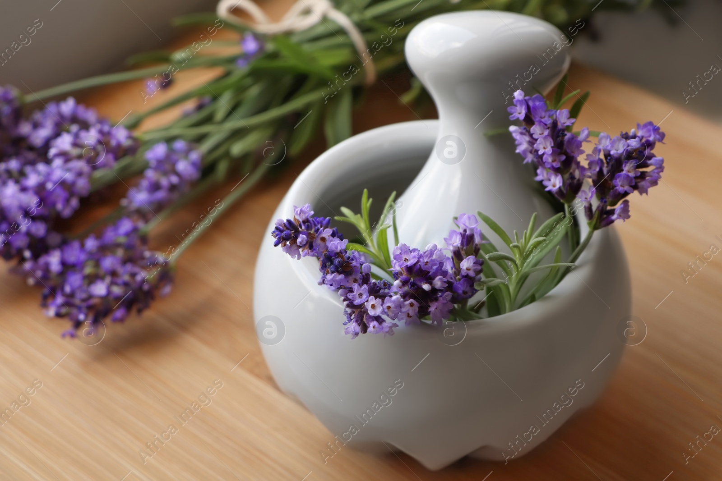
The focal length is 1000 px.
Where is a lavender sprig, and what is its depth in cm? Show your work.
Location: (407, 268)
Edges: (274, 244), (478, 291)
Apparent size = sqrt((478 - 274)^2 + (291 - 244)^2) = 209 px
True size: about 5.0 cm
Distance from the camera = focal length * true size / apparent size = 1000 * 5.0 / 209 = 23.9 cm
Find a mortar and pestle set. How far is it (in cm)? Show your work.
Location: (441, 185)
Edges: (427, 466), (474, 11)
Apparent size = sqrt((474 - 427)^2 + (466 - 11)^2) = 457 px
True size: about 12.0 cm
Distance from the camera = focal length * true size / apparent size = 1000 * 12.0 / 457 = 26.3 cm
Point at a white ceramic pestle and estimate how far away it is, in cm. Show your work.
Location: (476, 109)
Edges: (440, 243), (498, 11)
Apparent size = sqrt((498 - 440)^2 + (243 - 11)^2) = 239 px
True size: about 6.6 cm
Distance from the camera = focal length * true size / apparent size = 1000 * 6.6 / 239 = 27.6 cm
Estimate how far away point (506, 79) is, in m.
0.265
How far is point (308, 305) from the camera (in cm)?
25.7
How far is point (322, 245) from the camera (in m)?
0.241
